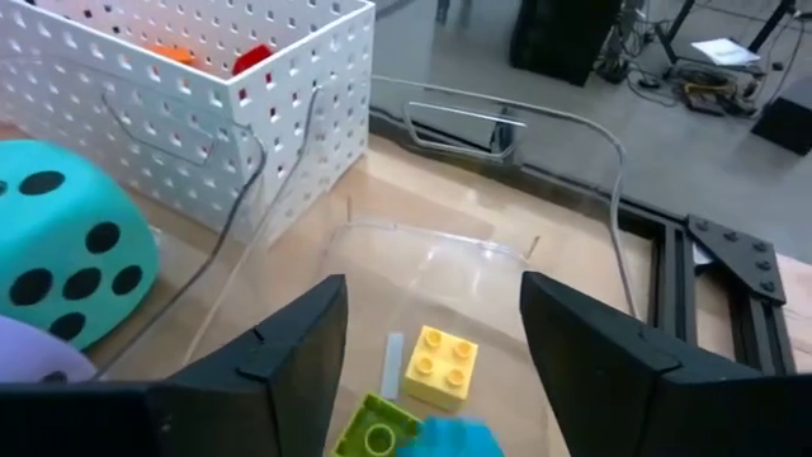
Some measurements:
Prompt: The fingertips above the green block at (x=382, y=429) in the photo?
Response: yes

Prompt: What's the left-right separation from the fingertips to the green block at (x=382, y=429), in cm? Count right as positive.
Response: -2.0

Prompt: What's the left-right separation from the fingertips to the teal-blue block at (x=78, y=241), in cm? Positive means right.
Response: -15.7

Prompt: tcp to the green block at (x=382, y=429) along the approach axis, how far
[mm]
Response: 46

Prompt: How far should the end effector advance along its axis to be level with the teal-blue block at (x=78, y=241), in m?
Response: 0.075

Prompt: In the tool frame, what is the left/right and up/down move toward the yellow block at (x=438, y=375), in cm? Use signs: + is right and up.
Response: 0.7, -9.2

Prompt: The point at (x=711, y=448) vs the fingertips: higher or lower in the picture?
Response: lower

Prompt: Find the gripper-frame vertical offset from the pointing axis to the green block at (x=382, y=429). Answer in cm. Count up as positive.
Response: -9.5

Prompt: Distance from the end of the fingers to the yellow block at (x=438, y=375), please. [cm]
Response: 12.2

